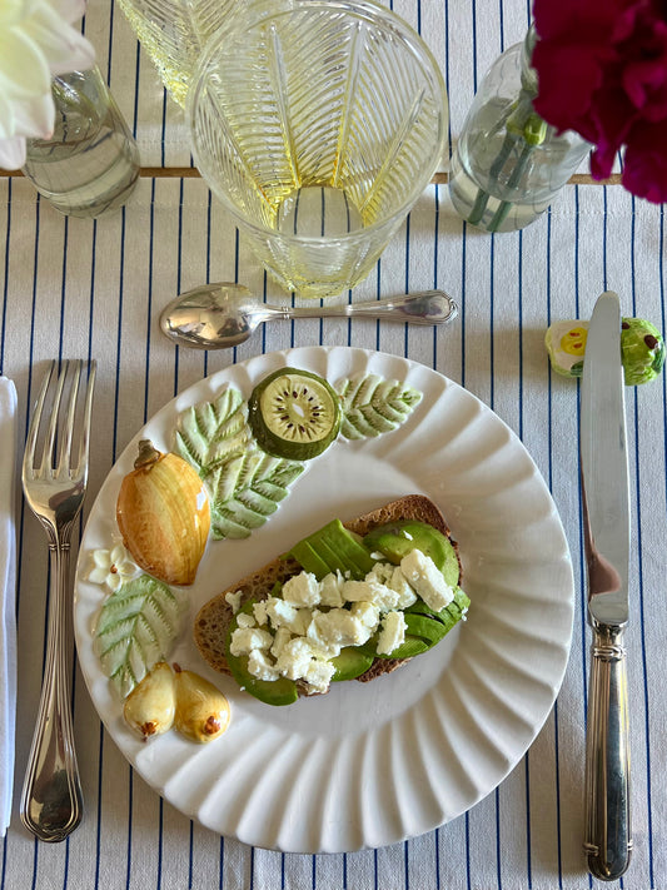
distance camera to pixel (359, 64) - 43.2 cm
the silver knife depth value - 45.2 cm
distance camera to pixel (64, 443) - 46.2 cm
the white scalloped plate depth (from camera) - 45.0 cm
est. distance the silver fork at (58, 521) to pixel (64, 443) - 3.4 cm
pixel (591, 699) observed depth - 45.2 cm
